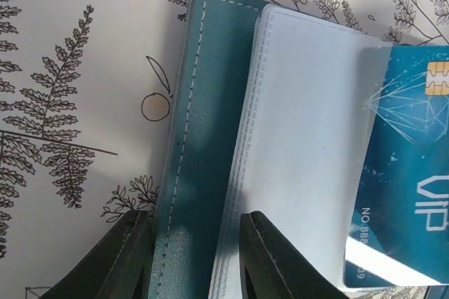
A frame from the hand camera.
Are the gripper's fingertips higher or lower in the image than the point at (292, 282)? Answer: Higher
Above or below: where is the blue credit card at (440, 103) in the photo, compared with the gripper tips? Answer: Above
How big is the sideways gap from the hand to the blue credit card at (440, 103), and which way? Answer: Right 8.5 centimeters
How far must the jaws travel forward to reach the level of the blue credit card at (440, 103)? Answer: 3.9 centimeters
